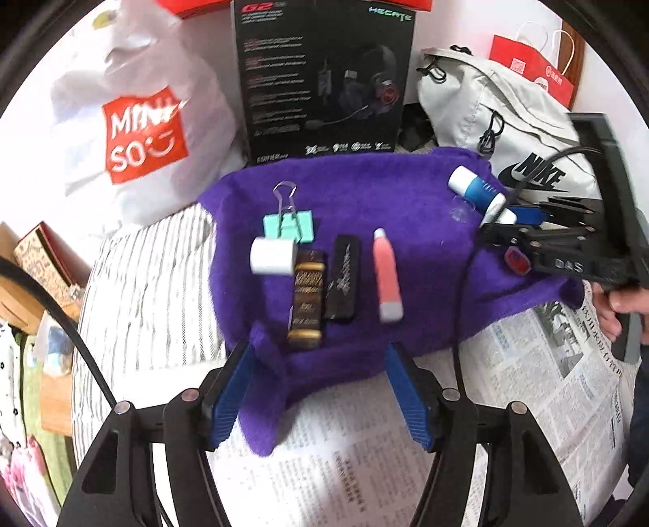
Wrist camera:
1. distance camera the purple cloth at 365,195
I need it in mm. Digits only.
259
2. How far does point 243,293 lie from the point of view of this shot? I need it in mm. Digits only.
166
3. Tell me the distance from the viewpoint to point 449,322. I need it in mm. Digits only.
174
